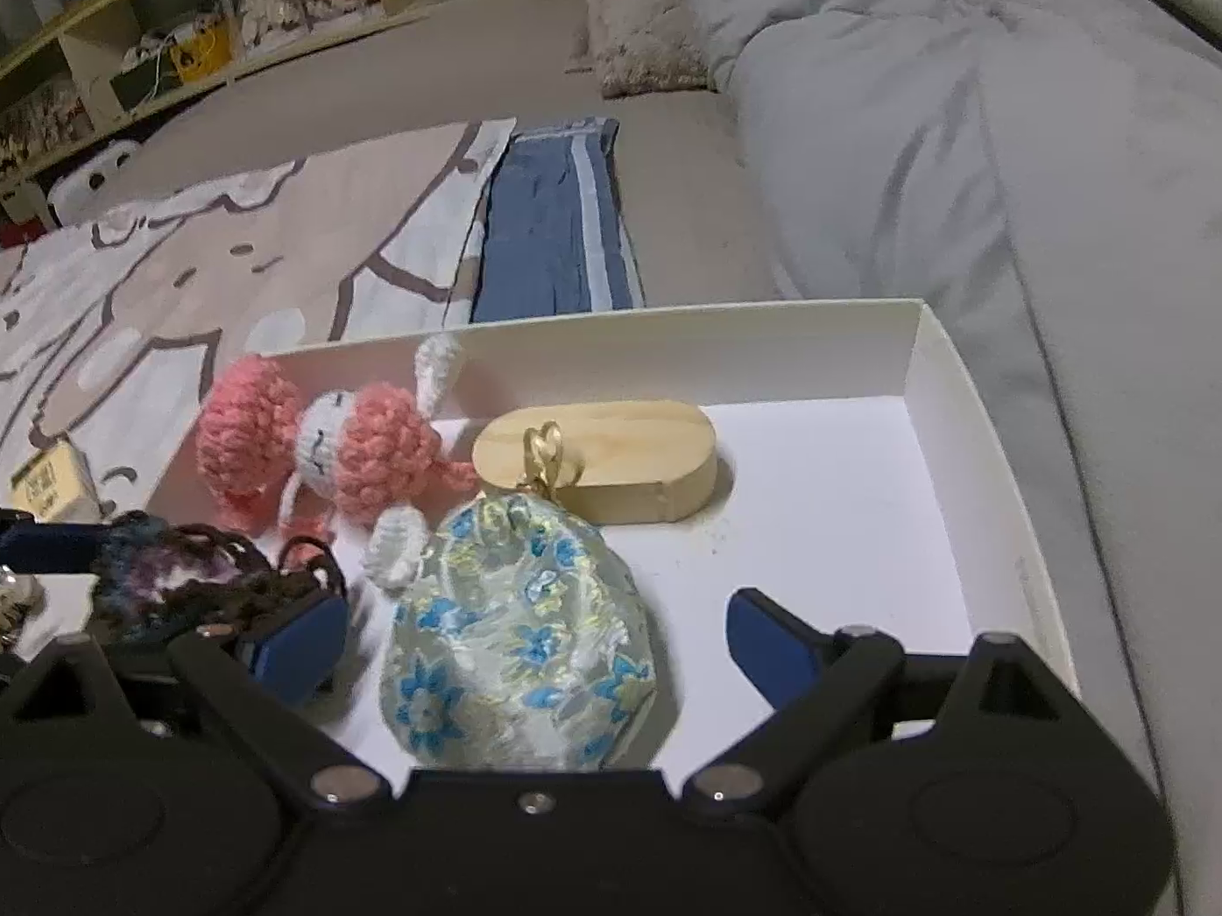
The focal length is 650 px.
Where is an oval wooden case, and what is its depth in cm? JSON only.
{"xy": [616, 471], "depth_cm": 22.8}
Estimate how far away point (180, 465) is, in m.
0.252
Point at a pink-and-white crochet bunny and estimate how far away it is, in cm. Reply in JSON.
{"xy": [344, 449], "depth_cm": 23.3}
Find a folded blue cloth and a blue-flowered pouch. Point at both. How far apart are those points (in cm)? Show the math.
Folded blue cloth: pixel (554, 221), depth ~ 39.6 cm
Blue-flowered pouch: pixel (519, 642), depth ~ 18.0 cm
Gap in the image plane ~ 19.4 cm
Depth gap = 39.6 - 18.0 = 21.6 cm
Straight-line distance = sqrt(gap in the image plane**2 + depth gap**2) = sqrt(19.4**2 + 21.6**2) = 29.0 cm
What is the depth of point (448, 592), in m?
0.196
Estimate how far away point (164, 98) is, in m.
1.021
